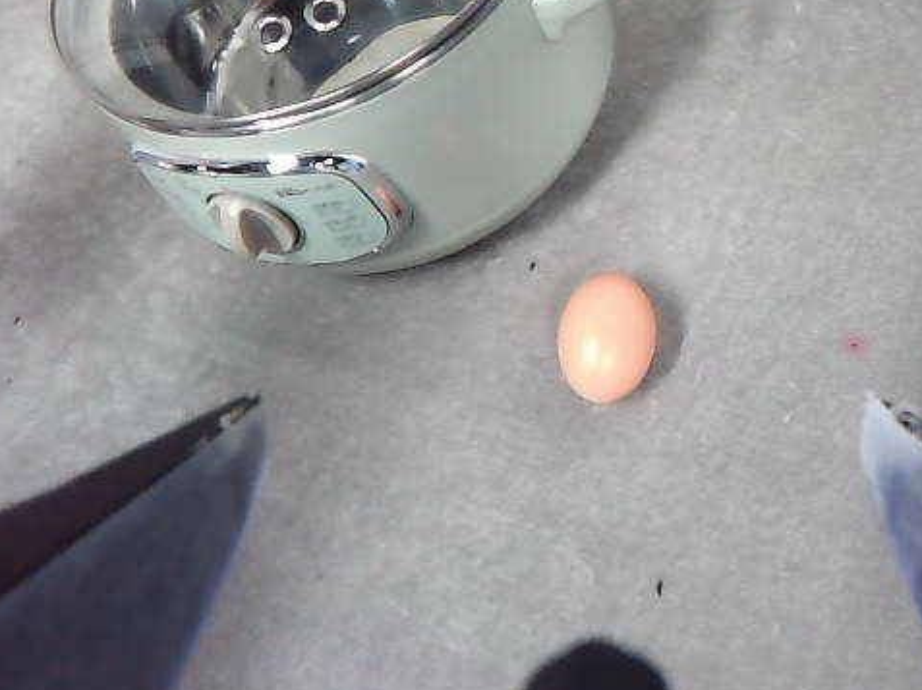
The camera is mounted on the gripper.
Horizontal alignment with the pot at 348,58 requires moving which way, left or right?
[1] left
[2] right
[1]
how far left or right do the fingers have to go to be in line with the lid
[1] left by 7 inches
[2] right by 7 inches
[1]
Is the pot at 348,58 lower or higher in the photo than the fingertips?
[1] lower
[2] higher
[2]
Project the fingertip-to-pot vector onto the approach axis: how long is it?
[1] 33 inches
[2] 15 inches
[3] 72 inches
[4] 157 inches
[2]
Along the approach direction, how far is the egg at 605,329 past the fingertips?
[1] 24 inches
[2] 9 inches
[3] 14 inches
[2]
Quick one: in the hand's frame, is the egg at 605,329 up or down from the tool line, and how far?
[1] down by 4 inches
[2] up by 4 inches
[1]
